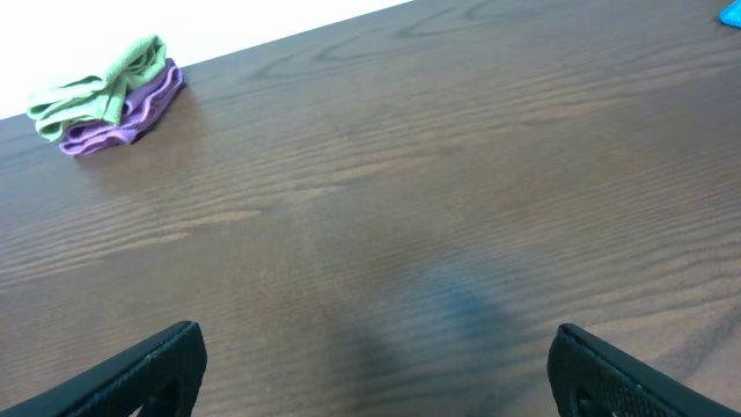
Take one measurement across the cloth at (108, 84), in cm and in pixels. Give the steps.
Physical size ≈ 17.3 cm
Edge pixels: (39, 134), (164, 45)
Size in the image = √((164 − 39)² + (134 − 45)²) = 153 px
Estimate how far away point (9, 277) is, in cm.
31.8
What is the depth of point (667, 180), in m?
0.266
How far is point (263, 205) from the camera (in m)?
0.322
